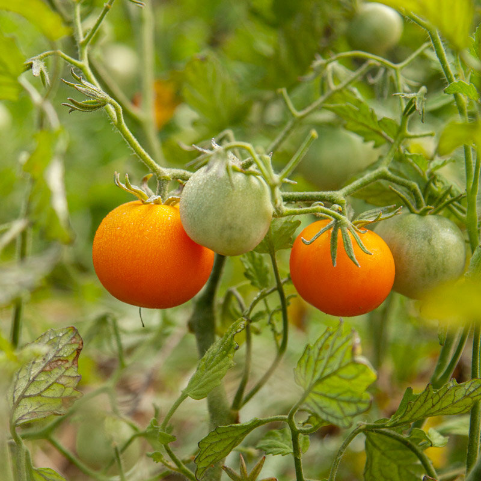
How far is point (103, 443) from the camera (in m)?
0.75
